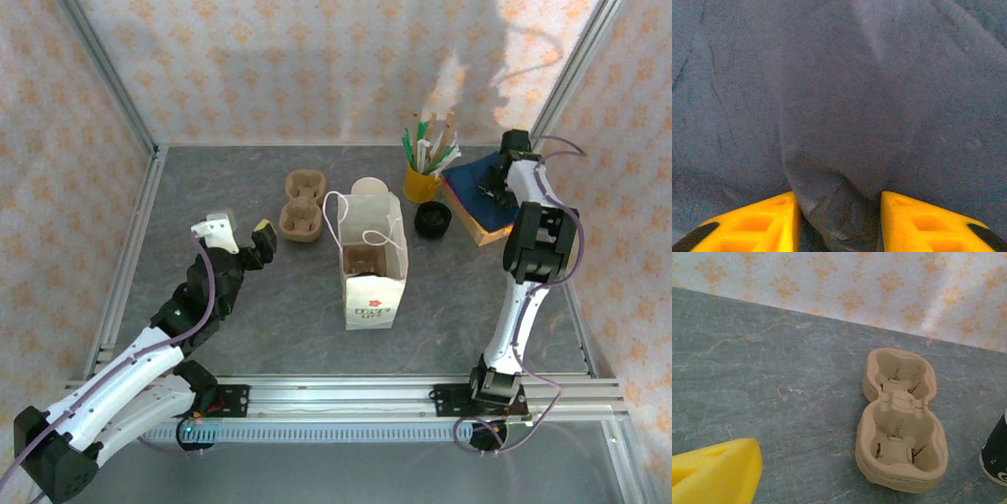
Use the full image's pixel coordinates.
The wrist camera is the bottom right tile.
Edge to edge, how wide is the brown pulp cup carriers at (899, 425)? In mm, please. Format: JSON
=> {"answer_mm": 102}
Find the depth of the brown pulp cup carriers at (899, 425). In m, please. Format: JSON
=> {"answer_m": 0.369}
